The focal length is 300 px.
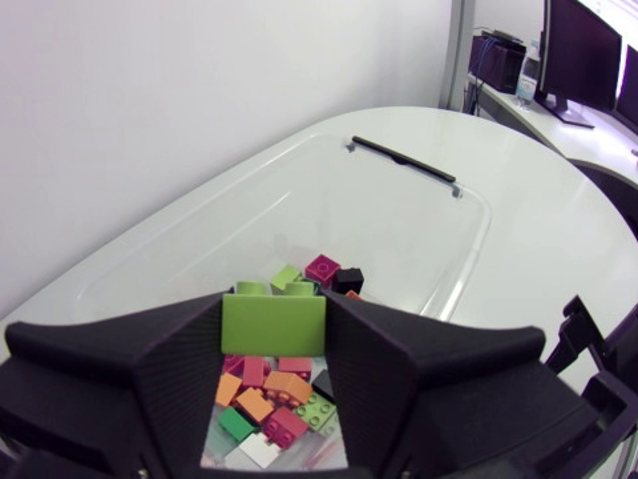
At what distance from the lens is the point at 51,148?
0.273m

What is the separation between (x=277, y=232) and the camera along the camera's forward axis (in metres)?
0.292

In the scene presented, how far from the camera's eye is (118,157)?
0.372 m

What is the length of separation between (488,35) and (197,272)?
1432 mm

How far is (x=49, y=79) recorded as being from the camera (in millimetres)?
223

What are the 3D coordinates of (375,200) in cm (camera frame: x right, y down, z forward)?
(5.7, -3.8, 29.5)

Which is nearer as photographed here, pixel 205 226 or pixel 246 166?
pixel 205 226

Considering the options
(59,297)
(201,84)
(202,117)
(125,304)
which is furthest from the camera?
(202,117)

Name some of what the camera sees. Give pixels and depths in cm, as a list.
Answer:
- green brick (274, 323): 9.2 cm

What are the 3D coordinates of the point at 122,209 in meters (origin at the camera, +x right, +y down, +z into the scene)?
(-0.321, -0.045, 0.419)

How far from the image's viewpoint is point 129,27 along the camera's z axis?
0.274m

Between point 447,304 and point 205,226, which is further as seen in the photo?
point 205,226

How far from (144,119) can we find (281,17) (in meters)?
0.329

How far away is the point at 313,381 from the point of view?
260 millimetres

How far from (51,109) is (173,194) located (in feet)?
0.893

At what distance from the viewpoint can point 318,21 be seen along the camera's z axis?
0.540 meters

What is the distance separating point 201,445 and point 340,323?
2.08 inches

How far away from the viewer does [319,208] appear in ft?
1.100
